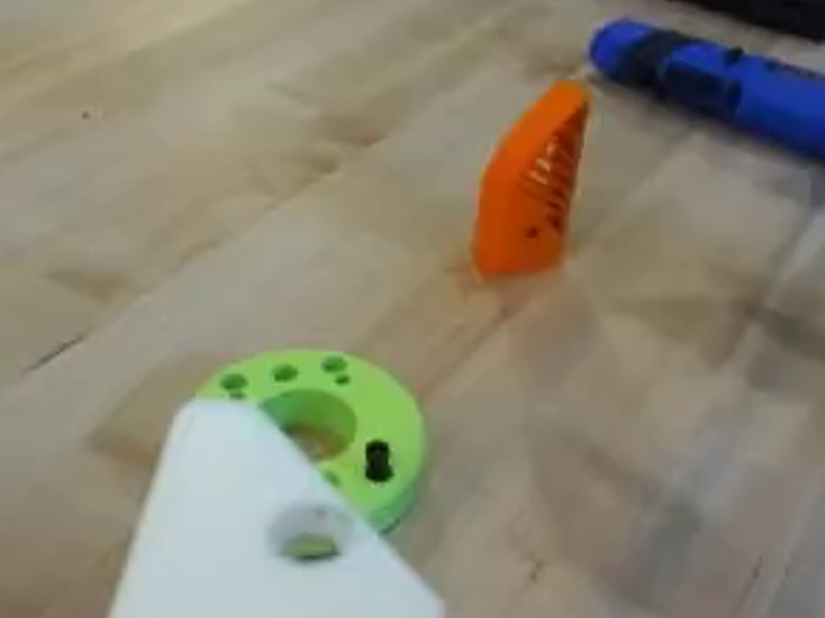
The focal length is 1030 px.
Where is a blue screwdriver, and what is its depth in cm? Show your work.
Position in the image: (766, 94)
Edge pixels: (757, 137), (780, 61)
Size in the image = √((780 − 757)² + (137 − 61)²) = 79 px
Real size ≈ 4.6 cm
Depth = focal length × real size ÷ size in the image = 1030 × 4.6 ÷ 79 = 60.0 cm
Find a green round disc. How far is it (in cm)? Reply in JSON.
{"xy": [321, 420], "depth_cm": 39.1}
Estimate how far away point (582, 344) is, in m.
0.456
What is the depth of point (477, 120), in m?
0.616
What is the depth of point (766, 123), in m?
0.606
